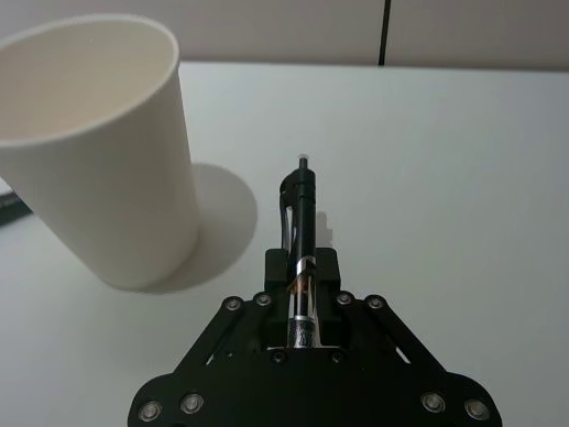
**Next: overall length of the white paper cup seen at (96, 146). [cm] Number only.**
12.1

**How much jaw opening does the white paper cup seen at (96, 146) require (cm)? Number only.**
8.3

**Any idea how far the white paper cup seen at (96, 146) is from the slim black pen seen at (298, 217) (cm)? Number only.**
8.0

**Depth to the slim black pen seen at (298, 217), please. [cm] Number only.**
17.3

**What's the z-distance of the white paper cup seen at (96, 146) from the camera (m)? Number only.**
0.146

